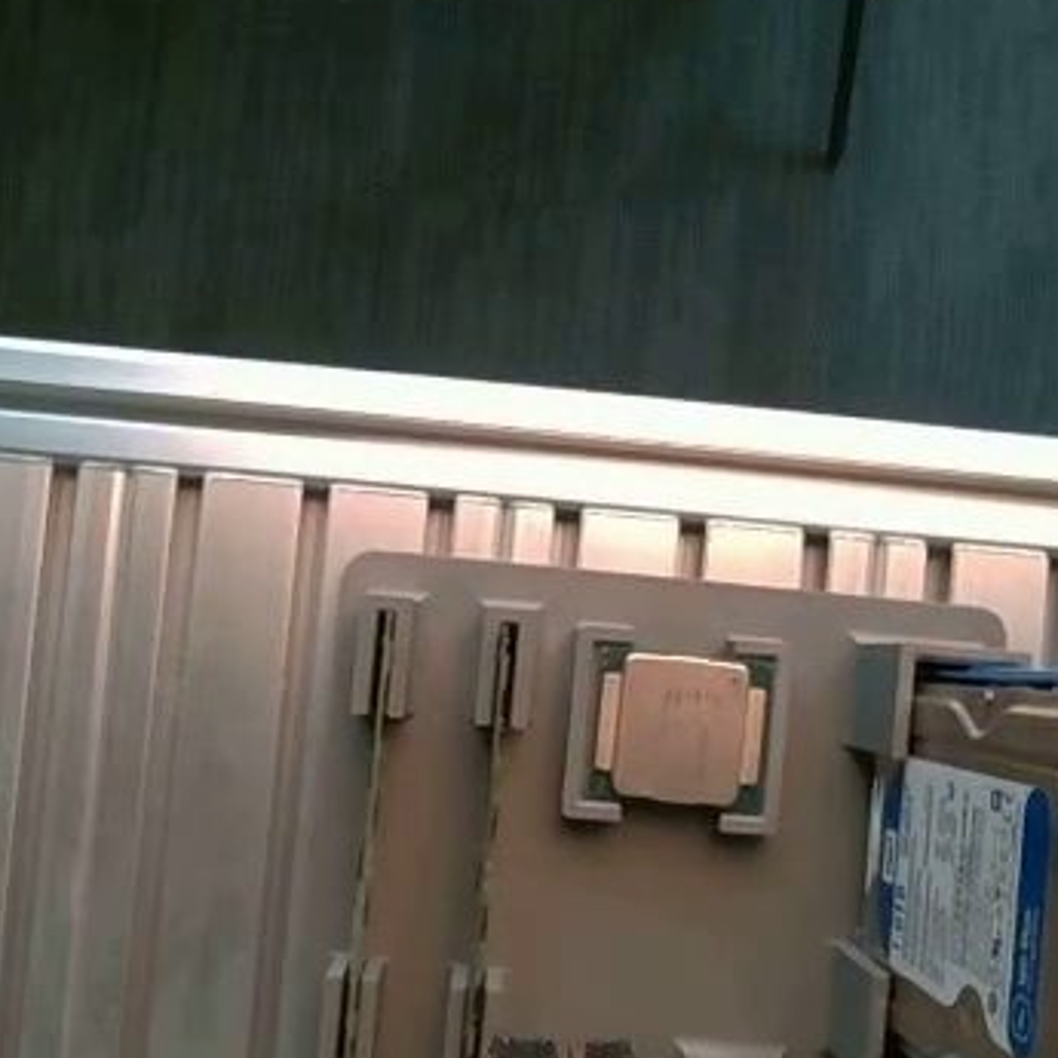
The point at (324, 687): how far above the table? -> It's 0.0 cm up.
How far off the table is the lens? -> The camera is at 38.3 cm.
